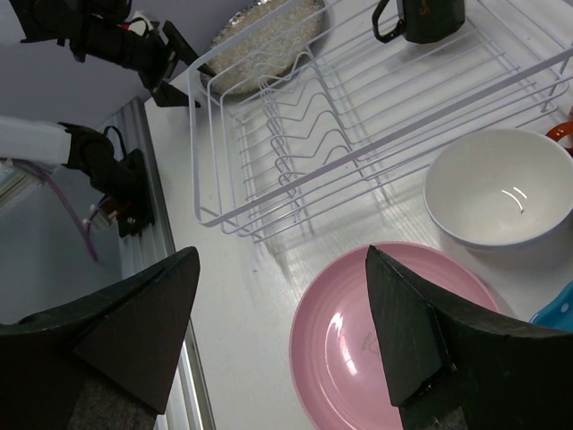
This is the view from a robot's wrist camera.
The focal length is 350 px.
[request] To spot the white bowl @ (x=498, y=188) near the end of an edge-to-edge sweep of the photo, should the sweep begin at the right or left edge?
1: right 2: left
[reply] 2
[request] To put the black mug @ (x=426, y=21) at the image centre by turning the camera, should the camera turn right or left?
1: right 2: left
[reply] 1
